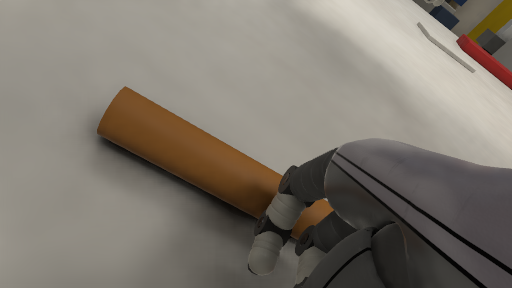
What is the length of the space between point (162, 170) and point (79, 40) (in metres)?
0.114

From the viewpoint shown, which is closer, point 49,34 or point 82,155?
point 82,155

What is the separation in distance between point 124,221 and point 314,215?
0.339ft

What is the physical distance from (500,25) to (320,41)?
14.553 feet

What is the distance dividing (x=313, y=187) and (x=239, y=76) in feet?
0.655

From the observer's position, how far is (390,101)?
0.531m

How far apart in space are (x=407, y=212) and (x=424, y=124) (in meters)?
0.534

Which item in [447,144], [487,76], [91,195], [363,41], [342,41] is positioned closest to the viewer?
[91,195]

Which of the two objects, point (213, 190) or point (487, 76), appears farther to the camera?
point (487, 76)

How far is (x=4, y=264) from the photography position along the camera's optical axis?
0.128 metres

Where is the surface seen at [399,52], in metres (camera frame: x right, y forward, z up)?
(0.352, 0.848, 0.224)

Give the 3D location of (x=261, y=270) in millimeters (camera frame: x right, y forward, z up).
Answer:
(3, 159, -58)

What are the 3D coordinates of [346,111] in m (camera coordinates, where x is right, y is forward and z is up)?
(0.107, 0.408, 0.038)

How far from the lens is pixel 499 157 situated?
2.220 ft

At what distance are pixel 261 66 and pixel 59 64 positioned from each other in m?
0.201

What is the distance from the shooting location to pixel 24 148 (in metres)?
0.162

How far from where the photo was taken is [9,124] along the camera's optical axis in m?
0.166

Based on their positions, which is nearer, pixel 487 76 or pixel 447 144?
pixel 447 144

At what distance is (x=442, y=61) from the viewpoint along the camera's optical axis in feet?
3.833

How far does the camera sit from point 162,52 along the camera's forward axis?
27.9 cm

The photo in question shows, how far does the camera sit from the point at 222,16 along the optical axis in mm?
396

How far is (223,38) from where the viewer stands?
359mm

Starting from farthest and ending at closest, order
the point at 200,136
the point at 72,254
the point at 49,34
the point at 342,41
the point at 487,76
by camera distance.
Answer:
the point at 487,76, the point at 342,41, the point at 49,34, the point at 200,136, the point at 72,254
